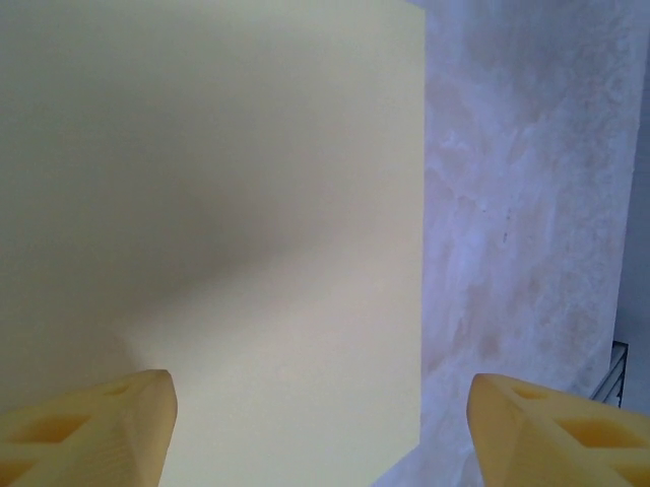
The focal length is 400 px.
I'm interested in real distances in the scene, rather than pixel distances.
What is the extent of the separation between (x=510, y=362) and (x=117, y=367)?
0.249 meters

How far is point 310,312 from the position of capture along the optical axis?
13.6cm

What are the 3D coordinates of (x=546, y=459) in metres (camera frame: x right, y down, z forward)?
(0.037, 0.034, 0.064)

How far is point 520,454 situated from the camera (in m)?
0.072

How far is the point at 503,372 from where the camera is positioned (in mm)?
258

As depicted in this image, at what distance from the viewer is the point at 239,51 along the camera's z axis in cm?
10.6

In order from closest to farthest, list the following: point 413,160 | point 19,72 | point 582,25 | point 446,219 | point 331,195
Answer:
1. point 19,72
2. point 331,195
3. point 413,160
4. point 446,219
5. point 582,25

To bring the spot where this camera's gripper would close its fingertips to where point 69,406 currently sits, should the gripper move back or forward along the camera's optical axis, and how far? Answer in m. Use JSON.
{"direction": "back", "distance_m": 0.020}

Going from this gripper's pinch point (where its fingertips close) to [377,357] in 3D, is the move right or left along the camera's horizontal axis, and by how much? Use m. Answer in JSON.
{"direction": "right", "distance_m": 0.024}

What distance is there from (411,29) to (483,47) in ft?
0.193

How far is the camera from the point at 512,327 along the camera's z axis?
0.259m

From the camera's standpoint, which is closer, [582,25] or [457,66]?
[457,66]

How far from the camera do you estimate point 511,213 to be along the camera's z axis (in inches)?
9.28

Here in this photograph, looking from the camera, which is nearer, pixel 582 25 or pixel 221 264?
pixel 221 264

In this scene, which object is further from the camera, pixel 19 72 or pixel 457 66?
pixel 457 66

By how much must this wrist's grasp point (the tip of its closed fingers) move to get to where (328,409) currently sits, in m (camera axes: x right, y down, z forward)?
(0.003, 0.027, 0.055)

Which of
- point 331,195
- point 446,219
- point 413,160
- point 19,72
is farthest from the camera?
point 446,219

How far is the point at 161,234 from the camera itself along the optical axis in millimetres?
99

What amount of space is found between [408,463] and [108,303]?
0.166m

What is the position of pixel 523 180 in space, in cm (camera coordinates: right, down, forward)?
(12.5, -4.1, 24.1)

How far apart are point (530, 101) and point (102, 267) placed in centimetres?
24.4

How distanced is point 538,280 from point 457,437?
127 millimetres

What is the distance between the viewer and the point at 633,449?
0.060 m

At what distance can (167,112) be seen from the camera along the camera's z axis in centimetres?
9.6

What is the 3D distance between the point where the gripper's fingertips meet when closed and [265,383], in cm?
3.9

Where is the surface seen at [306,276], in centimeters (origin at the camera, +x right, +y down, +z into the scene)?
(-0.4, 1.0, 13.3)
